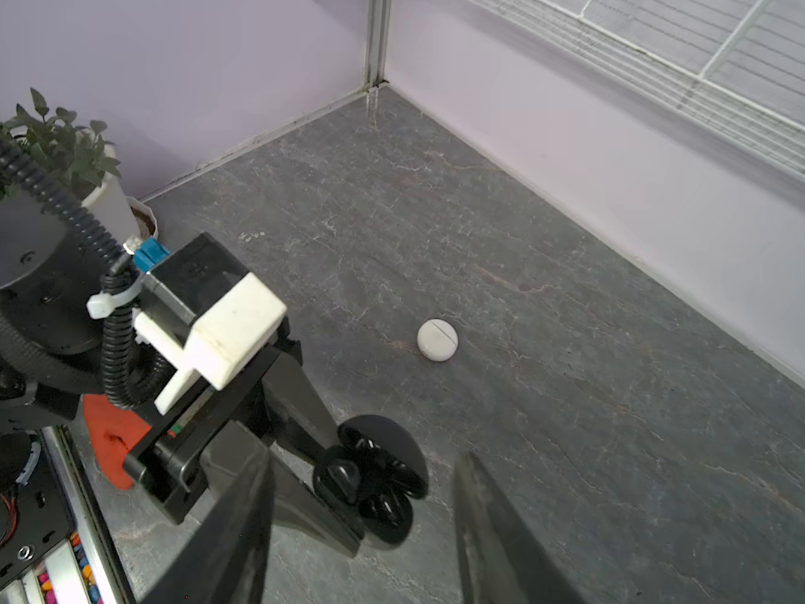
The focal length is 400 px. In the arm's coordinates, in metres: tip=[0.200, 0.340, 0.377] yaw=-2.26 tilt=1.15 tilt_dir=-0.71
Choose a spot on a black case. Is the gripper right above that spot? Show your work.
Black case: at (382, 454)
Going straight down, the gripper lands at: (347, 530)
Gap right in the picture ≈ 0.014 m
Gap up in the picture ≈ 0.025 m
Picture right, in the arm's axes = (cos(yaw), sin(yaw)) = (cos(-2.26), sin(-2.26)) = (-0.636, -0.772)
Picture up, in the arm's axes = (-sin(yaw), cos(yaw)) = (0.772, -0.636)
Move = gap right × picture right + gap up × picture up = 0.014 × (-0.636, -0.772) + 0.025 × (0.772, -0.636) = (0.010, -0.027) m
Goal = tip + move = (0.200, 0.340) + (0.010, -0.027) = (0.210, 0.313) m
Distance to move = √(0.010² + (-0.027)²) = 0.029 m
Lined up (within 0.02 m)? 0.029 ≥ 0.02, so no
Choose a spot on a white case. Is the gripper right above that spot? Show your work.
White case: at (436, 340)
Going straight down, the gripper lands at: (347, 530)
Gap right in the picture ≈ 0.112 m
Gap up in the picture ≈ 0.207 m
Picture right, in the arm's axes = (cos(yaw), sin(yaw)) = (cos(-2.26), sin(-2.26)) = (-0.636, -0.772)
Picture up, in the arm's axes = (-sin(yaw), cos(yaw)) = (0.772, -0.636)
Move = gap right × picture right + gap up × picture up = 0.112 × (-0.636, -0.772) + 0.207 × (0.772, -0.636) = (0.089, -0.218) m
Goal = tip + move = (0.200, 0.340) + (0.089, -0.218) = (0.289, 0.122) m
Distance to move = √(0.089² + (-0.218)²) = 0.235 m
Lined up (within 0.02 m)? 0.235 ≥ 0.02, so no
